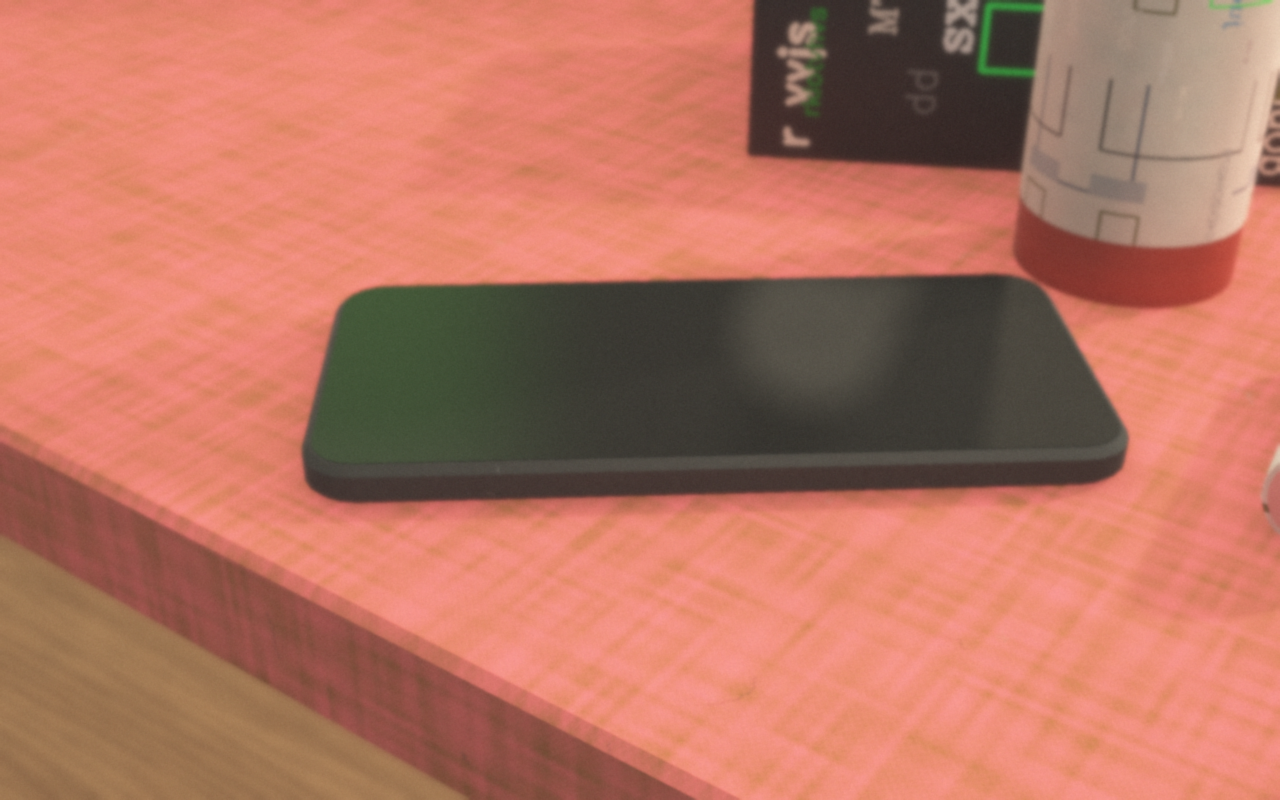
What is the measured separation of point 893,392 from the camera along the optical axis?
0.989 feet

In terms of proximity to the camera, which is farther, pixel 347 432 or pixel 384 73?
pixel 384 73

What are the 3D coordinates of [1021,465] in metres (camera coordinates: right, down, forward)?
(0.068, 0.012, 0.285)

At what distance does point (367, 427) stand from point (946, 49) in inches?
7.49

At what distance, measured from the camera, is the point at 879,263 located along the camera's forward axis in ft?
1.205

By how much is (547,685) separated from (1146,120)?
17.7 centimetres

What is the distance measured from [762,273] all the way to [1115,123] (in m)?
0.083

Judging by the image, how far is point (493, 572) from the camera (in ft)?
0.876

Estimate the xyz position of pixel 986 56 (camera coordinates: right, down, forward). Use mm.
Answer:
(87, -86, 398)

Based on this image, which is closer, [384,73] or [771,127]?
[771,127]

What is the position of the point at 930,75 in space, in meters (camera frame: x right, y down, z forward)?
(0.073, -0.082, 0.402)

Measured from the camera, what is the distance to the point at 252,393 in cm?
31.7

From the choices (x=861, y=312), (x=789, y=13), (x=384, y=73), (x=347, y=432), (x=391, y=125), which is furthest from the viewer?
(x=384, y=73)

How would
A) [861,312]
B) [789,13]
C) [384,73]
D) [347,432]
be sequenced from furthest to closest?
[384,73]
[789,13]
[861,312]
[347,432]

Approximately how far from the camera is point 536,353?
314 millimetres

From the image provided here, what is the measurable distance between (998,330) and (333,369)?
0.133 metres

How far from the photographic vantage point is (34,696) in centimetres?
150.8

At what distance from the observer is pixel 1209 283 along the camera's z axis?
0.349 meters

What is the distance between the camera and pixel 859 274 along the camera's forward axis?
0.362 meters

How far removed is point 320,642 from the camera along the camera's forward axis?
0.267m

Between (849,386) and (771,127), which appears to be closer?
(849,386)

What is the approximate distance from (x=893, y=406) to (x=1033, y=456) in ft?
0.091

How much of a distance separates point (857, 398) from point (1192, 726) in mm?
90
